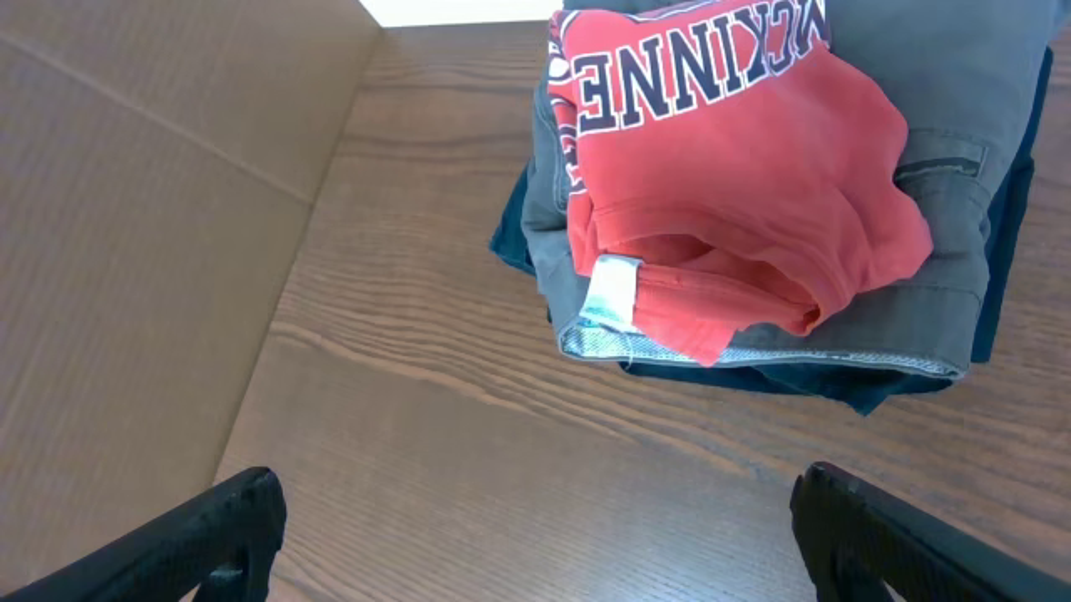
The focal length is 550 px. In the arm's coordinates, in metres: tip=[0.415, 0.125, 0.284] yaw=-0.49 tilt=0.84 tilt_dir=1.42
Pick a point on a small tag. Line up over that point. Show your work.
Small tag: at (611, 291)
Where the gripper would land: (690, 486)
Error right in the picture: about -0.022 m
Error up in the picture: about 0.096 m
Picture right, in the arm's axes = (cos(yaw), sin(yaw)) = (cos(-0.49), sin(-0.49)) = (0.882, -0.471)
Picture up, in the arm's axes = (-sin(yaw), cos(yaw)) = (0.471, 0.882)
Move = error right * picture right + error up * picture up = -0.022 * (0.882, -0.471) + 0.096 * (0.471, 0.882) = (0.026, 0.095) m
Target = tip + move = (0.415, 0.125) + (0.026, 0.095) = (0.441, 0.220) m
Length of the move = sqrt(0.026^2 + 0.095^2) = 0.098 m
Already lined up (within 0.02 m)? 0.098 >= 0.02, so no
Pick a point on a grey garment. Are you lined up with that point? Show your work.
Grey garment: at (949, 52)
Where the gripper would land: (690, 486)
Error right in the picture: about 0.152 m
Error up in the picture: about 0.207 m
Picture right, in the arm's axes = (cos(yaw), sin(yaw)) = (cos(-0.49), sin(-0.49)) = (0.882, -0.471)
Picture up, in the arm's axes = (-sin(yaw), cos(yaw)) = (0.471, 0.882)
Move = error right * picture right + error up * picture up = 0.152 * (0.882, -0.471) + 0.207 * (0.471, 0.882) = (0.232, 0.111) m
Target = tip + move = (0.415, 0.125) + (0.232, 0.111) = (0.647, 0.236) m
Length of the move = sqrt(0.232^2 + 0.111^2) = 0.257 m
Lined up (within 0.02 m)? 0.257 >= 0.02, so no
